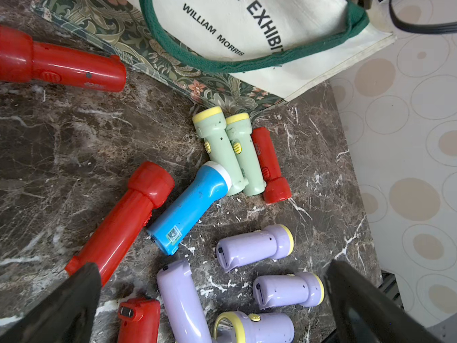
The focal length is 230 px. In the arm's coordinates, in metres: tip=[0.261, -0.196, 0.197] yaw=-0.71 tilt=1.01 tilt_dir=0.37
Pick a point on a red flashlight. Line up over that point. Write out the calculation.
Red flashlight: at (151, 184)
Where the gripper would land: (112, 257)
Error right in the image ≈ 0.027 m
Error up in the image ≈ 0.065 m
Image right, in the arm's axes = (cos(yaw), sin(yaw)) = (cos(-0.71), sin(-0.71)) = (0.758, -0.652)
Image up, in the arm's axes = (-sin(yaw), cos(yaw)) = (0.652, 0.758)
Move = error right × image right + error up × image up = 0.027 × (0.758, -0.652) + 0.065 × (0.652, 0.758) = (0.063, 0.032) m
Goal = tip + move = (0.261, -0.196) + (0.063, 0.032) = (0.324, -0.164) m
Length of the move = √(0.063² + 0.032²) = 0.071 m
Lined up already (within 0.02 m)? 0.071 ≥ 0.02, so no
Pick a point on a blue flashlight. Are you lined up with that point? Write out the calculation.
Blue flashlight: at (210, 185)
Where the gripper would land: (112, 257)
Error right in the image ≈ 0.104 m
Error up in the image ≈ 0.074 m
Image right, in the arm's axes = (cos(yaw), sin(yaw)) = (cos(-0.71), sin(-0.71)) = (0.758, -0.652)
Image up, in the arm's axes = (-sin(yaw), cos(yaw)) = (0.652, 0.758)
Move = error right × image right + error up × image up = 0.104 × (0.758, -0.652) + 0.074 × (0.652, 0.758) = (0.127, -0.012) m
Goal = tip + move = (0.261, -0.196) + (0.127, -0.012) = (0.388, -0.208) m
Length of the move = √(0.127² + (-0.012)²) = 0.128 m
Lined up (within 0.02 m)? 0.128 ≥ 0.02, so no
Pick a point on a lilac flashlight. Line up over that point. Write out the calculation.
Lilac flashlight: at (242, 249)
Where the gripper would land: (112, 257)
Error right in the image ≈ 0.161 m
Error up in the image ≈ 0.003 m
Image right, in the arm's axes = (cos(yaw), sin(yaw)) = (cos(-0.71), sin(-0.71)) = (0.758, -0.652)
Image up, in the arm's axes = (-sin(yaw), cos(yaw)) = (0.652, 0.758)
Move = error right × image right + error up × image up = 0.161 × (0.758, -0.652) + 0.003 × (0.652, 0.758) = (0.124, -0.103) m
Goal = tip + move = (0.261, -0.196) + (0.124, -0.103) = (0.385, -0.299) m
Length of the move = √(0.124² + (-0.103)²) = 0.161 m
Lined up already (within 0.02 m)? 0.161 ≥ 0.02, so no
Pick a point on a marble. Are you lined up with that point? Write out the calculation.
Marble: at (15, 161)
Where the gripper would land: (112, 257)
Error right in the image ≈ -0.089 m
Error up in the image ≈ 0.078 m
Image right, in the arm's axes = (cos(yaw), sin(yaw)) = (cos(-0.71), sin(-0.71)) = (0.758, -0.652)
Image up, in the arm's axes = (-sin(yaw), cos(yaw)) = (0.652, 0.758)
Move = error right × image right + error up × image up = -0.089 × (0.758, -0.652) + 0.078 × (0.652, 0.758) = (-0.017, 0.117) m
Goal = tip + move = (0.261, -0.196) + (-0.017, 0.117) = (0.244, -0.079) m
Length of the move = √((-0.017)² + 0.117²) = 0.118 m
Lined up (within 0.02 m)? 0.118 ≥ 0.02, so no
